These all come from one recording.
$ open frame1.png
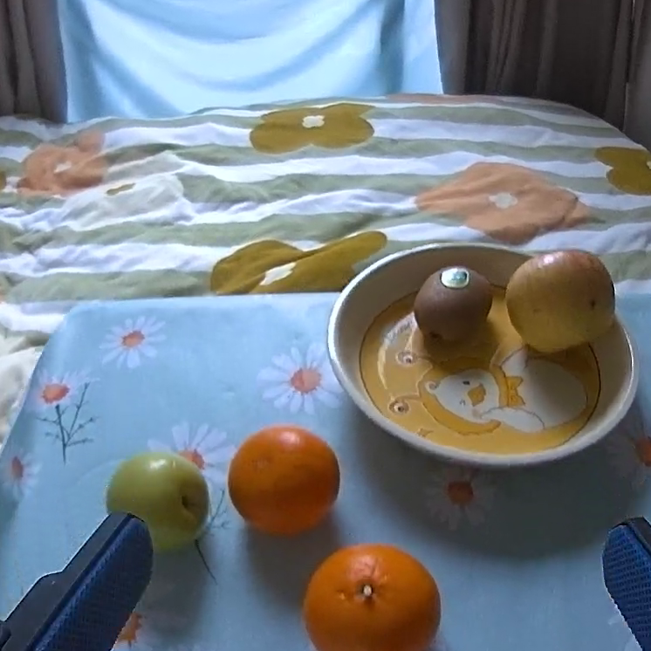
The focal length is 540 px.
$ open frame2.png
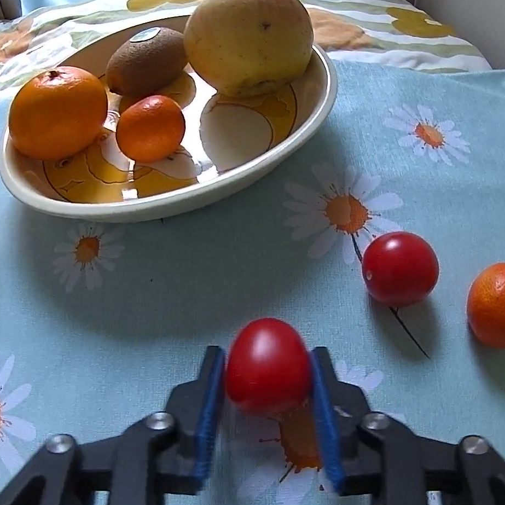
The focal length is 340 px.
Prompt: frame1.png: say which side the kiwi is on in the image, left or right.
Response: Right.

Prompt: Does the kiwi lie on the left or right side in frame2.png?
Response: Left.

